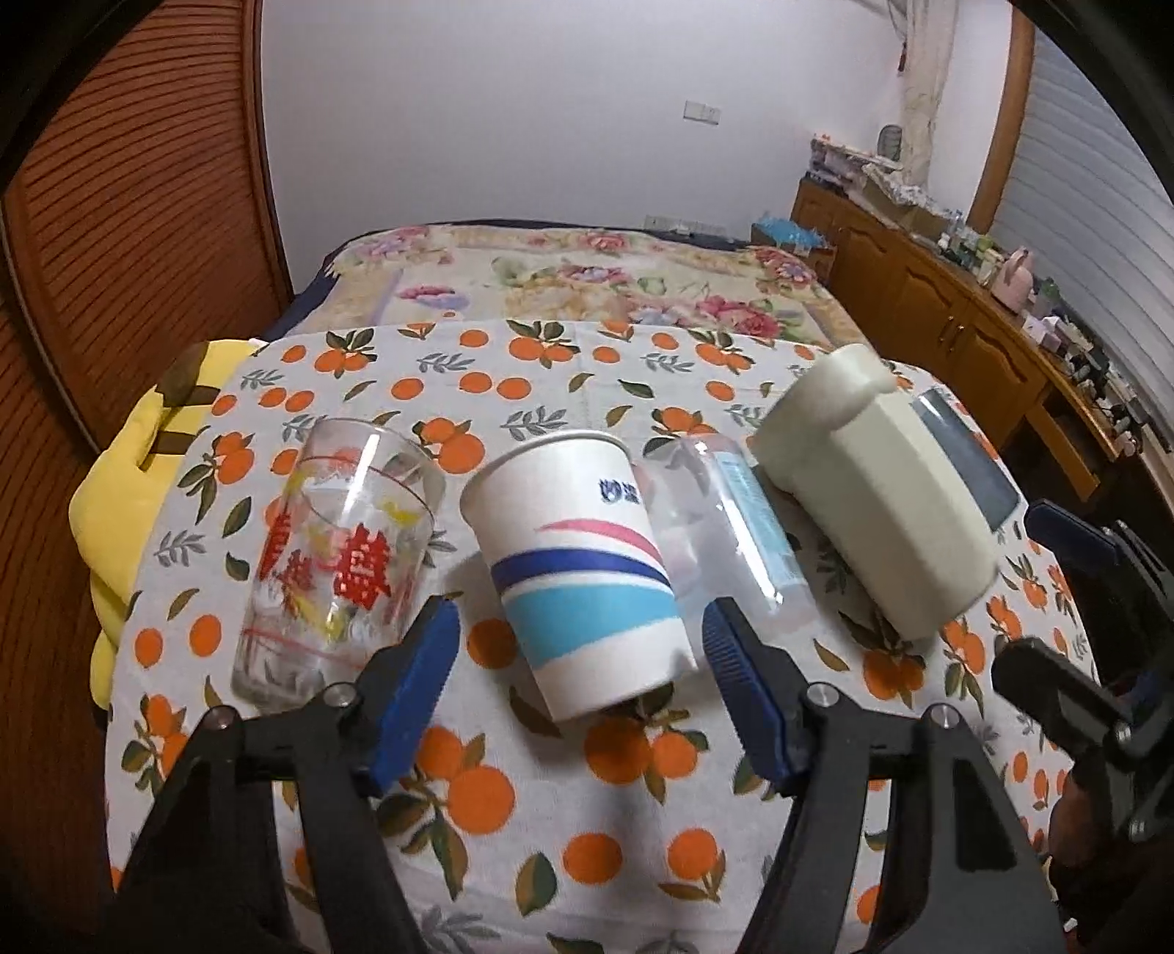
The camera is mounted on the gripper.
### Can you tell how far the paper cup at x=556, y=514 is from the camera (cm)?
Roughly 13.8 cm.

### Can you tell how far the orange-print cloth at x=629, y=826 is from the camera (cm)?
Roughly 12.8 cm.

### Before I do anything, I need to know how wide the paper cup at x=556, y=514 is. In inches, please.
2.1 in, roughly.

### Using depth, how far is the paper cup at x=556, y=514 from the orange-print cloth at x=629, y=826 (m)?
Just about 0.116 m.

